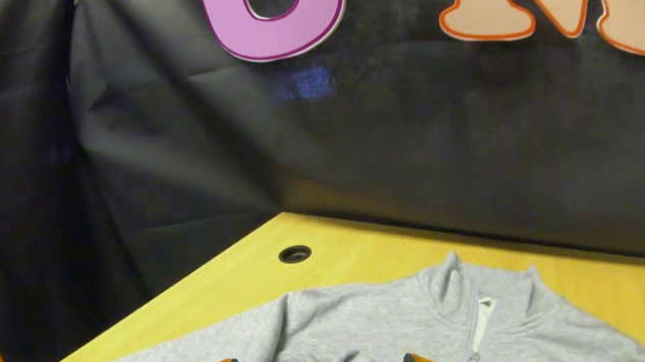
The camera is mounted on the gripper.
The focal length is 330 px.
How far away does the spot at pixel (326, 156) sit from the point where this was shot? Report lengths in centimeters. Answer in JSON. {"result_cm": 52.7}
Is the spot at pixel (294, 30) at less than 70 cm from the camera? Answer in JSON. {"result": true}
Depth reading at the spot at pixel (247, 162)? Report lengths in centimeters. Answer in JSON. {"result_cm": 56.8}
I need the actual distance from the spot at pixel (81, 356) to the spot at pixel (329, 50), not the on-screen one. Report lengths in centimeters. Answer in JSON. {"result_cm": 65.1}
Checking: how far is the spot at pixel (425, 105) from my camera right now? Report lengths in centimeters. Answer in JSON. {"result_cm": 43.5}
